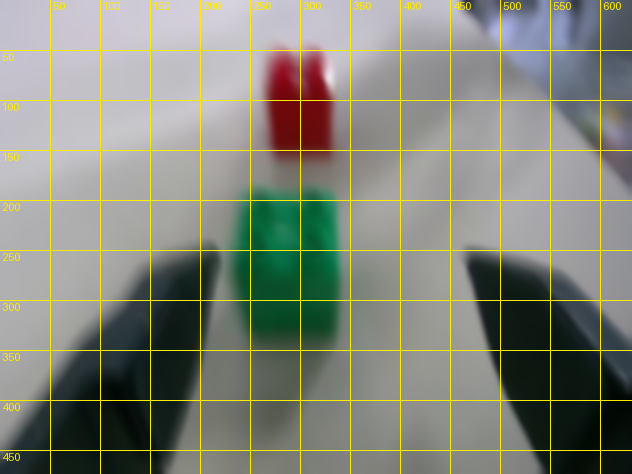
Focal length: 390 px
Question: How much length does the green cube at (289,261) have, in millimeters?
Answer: about 48 millimeters

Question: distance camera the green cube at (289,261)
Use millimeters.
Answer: about 114 millimeters

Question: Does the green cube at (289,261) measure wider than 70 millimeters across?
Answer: no

